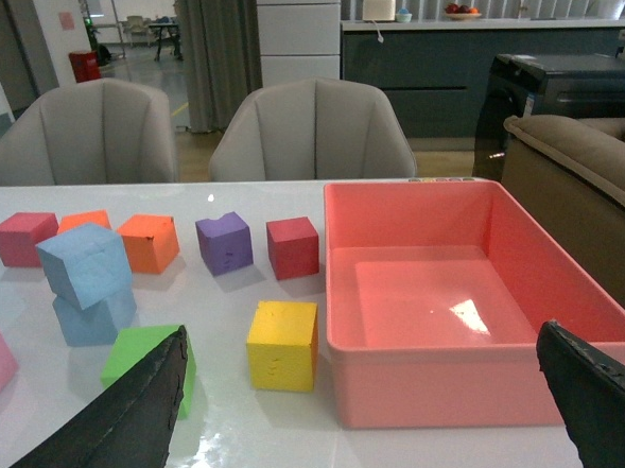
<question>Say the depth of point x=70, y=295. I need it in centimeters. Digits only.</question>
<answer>42.0</answer>
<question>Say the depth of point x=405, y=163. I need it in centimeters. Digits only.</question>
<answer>97.3</answer>
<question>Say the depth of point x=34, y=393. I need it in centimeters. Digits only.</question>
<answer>41.0</answer>
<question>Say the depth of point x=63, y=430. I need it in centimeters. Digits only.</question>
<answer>6.8</answer>
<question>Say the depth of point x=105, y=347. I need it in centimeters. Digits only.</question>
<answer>46.2</answer>
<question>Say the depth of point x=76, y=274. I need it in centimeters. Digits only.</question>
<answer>40.5</answer>
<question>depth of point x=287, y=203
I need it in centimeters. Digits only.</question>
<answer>78.8</answer>
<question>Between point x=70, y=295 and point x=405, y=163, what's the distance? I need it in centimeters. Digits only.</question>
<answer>75.1</answer>
